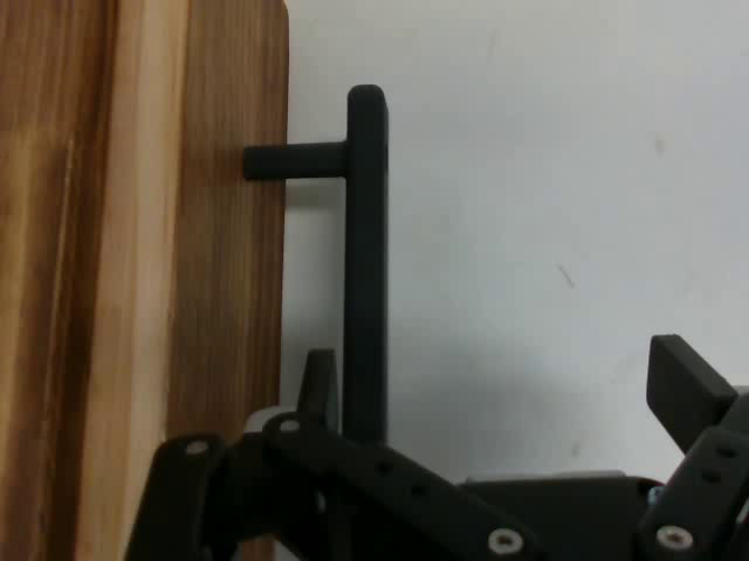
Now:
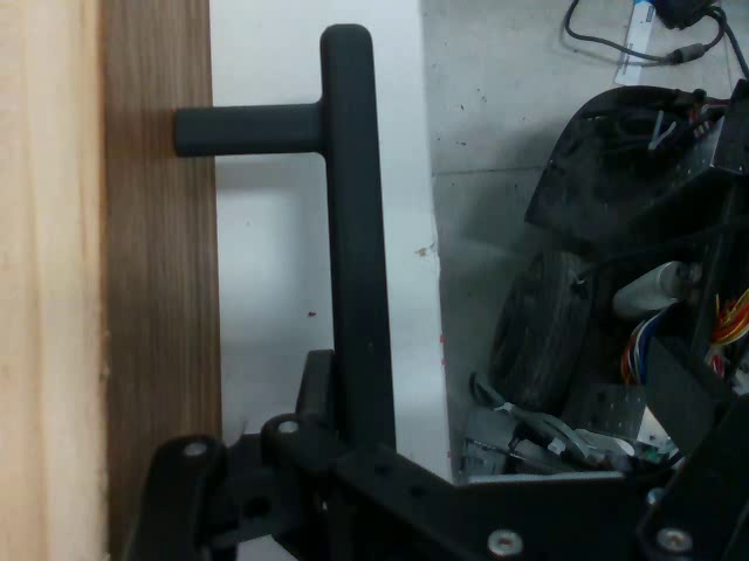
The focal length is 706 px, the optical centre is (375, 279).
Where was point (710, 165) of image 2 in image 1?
out of view
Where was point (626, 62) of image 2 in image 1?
out of view
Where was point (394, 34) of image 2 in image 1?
out of view
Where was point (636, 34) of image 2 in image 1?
out of view
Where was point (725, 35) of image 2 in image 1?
out of view
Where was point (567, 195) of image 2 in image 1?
out of view
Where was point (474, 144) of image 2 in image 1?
out of view
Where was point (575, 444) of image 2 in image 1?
out of view
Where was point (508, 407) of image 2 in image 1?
out of view
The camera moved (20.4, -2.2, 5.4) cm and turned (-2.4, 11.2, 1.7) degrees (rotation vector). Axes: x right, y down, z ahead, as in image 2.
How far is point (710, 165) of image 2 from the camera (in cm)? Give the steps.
In image 1: out of view, so can't triangulate
Depth by eye ~ 52.0 cm
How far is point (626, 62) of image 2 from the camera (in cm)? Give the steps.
In image 1: out of view, so can't triangulate
Depth by eye ~ 78.1 cm
